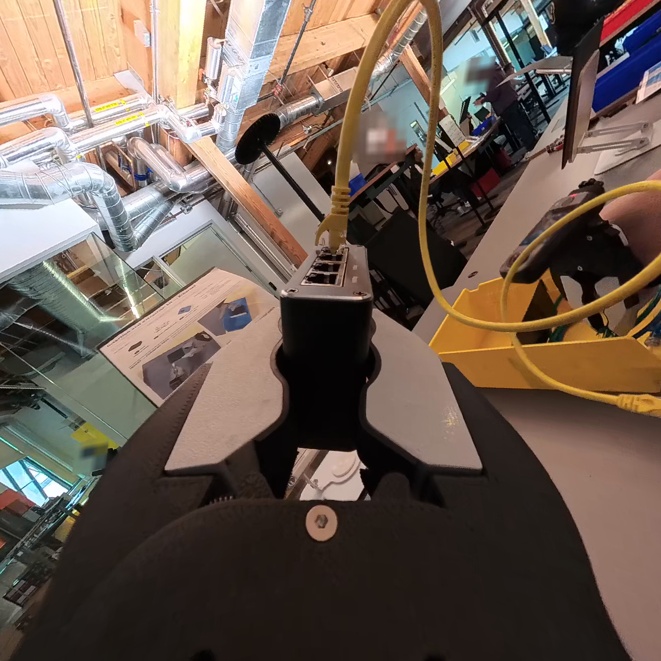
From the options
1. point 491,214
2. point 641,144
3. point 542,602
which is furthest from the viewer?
point 491,214

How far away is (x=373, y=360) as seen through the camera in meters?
0.10

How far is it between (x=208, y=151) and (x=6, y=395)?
208.92 inches

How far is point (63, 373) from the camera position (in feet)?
16.33

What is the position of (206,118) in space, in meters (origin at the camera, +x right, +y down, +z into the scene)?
(-1.322, -2.251, 2.946)

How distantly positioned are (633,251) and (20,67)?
362.7cm

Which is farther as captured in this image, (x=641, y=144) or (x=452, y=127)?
(x=452, y=127)

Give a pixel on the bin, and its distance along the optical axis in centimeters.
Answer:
(501, 361), 42.5 centimeters

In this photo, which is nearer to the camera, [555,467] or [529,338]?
[555,467]

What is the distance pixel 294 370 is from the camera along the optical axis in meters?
0.09

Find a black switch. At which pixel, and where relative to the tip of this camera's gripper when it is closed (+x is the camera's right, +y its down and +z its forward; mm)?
[325,322], offset (-1, 7, -62)

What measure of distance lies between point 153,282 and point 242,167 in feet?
6.77

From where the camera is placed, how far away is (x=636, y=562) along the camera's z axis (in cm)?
24.2

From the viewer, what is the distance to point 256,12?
6.752 feet

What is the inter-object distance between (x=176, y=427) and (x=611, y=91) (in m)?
2.17

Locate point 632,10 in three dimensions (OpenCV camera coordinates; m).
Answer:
(2.375, -2.516, 2.183)

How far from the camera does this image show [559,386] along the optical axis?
13.39 inches

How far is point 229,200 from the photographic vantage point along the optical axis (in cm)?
412.8

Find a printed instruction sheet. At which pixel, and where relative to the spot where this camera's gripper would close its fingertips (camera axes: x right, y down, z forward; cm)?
(186, 332), offset (-26.8, 1.3, 37.1)

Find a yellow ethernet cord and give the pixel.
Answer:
(427, 150)

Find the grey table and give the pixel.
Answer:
(606, 482)

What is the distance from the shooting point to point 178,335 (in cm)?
51.1
